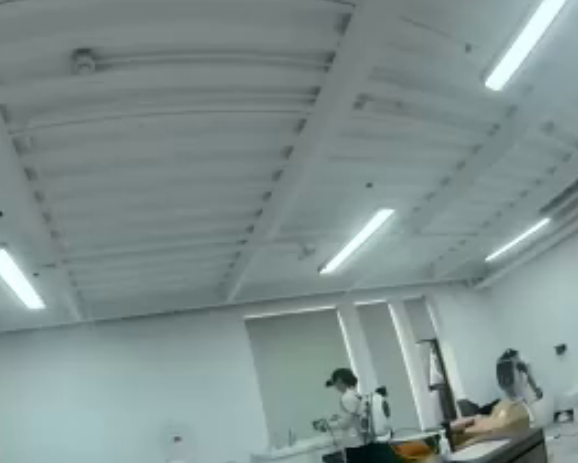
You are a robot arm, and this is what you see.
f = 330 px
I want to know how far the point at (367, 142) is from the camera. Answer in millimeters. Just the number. 2780
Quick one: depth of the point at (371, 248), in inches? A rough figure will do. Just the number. 183
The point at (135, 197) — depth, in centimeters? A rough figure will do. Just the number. 235
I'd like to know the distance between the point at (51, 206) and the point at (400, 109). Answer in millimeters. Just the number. 2576
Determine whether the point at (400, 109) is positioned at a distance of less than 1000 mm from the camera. no
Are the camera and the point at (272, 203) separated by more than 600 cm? no
